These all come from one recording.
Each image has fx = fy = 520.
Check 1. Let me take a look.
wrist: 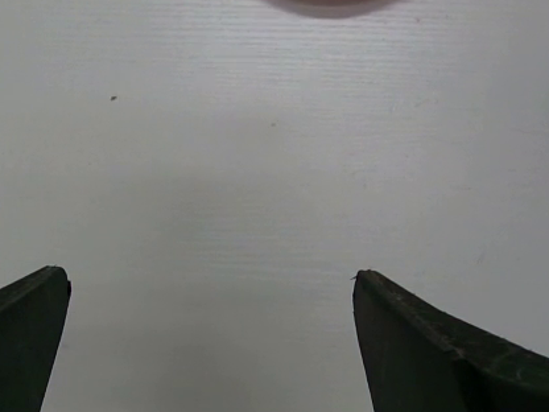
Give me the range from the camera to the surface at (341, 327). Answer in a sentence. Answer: It's roughly 37.1 cm from the lens.
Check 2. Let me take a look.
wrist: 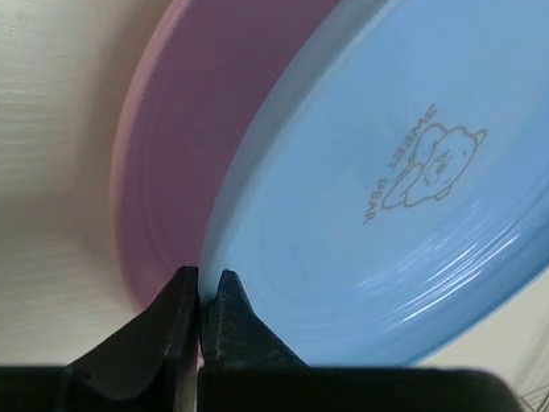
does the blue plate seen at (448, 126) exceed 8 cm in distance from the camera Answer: Yes.
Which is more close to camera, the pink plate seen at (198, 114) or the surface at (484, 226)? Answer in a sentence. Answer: The pink plate seen at (198, 114) is nearer.
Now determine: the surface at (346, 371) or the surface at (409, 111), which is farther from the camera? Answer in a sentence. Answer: The more distant is the surface at (409, 111).
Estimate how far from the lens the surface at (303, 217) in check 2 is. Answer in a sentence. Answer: It's 15.3 cm away.
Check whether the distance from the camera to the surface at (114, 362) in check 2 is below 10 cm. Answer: Yes.
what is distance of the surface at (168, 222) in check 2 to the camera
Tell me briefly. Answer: 17.8 cm.
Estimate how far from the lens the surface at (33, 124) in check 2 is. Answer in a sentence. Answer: It's roughly 14.4 cm from the lens.
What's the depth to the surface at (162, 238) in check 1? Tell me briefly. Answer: Estimated at 35.6 cm.
